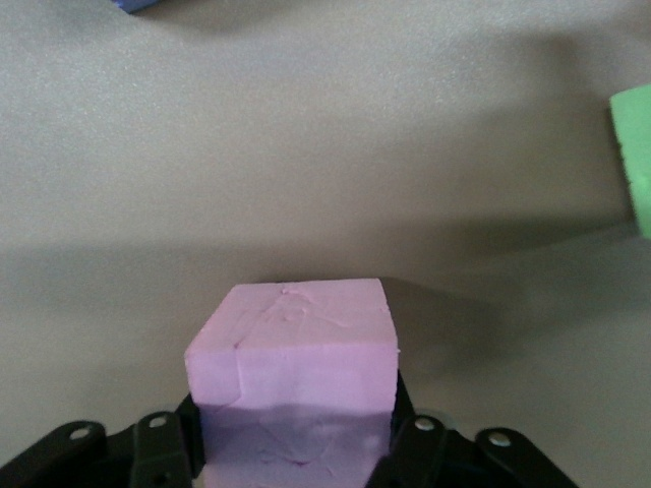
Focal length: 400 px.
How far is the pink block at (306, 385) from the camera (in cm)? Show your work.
Physical size ≈ 6.0 cm
Edge pixels: (190, 390), (396, 382)
Apparent size = √((396 - 190)² + (390 - 382)²) = 206 px
Depth = focal length × physical size / apparent size = 400 × 6.0 / 206 = 11.7 cm
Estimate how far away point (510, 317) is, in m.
0.180
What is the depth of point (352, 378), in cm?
11.3
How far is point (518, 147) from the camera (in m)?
0.166
